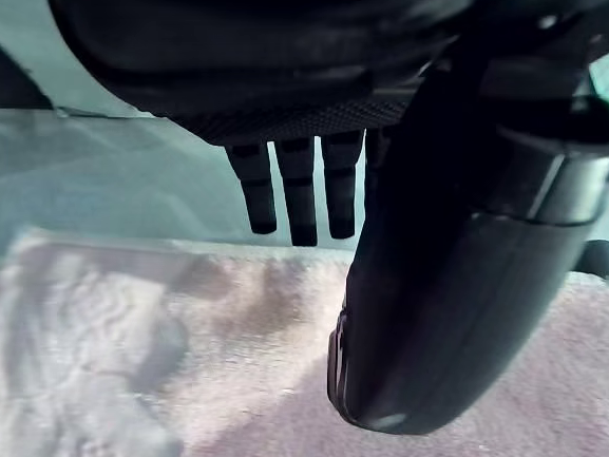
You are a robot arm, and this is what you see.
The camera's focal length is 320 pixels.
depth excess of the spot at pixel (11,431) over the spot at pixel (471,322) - 115mm
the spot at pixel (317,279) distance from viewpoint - 174mm
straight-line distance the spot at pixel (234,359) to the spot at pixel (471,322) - 138mm
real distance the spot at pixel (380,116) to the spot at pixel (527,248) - 41mm
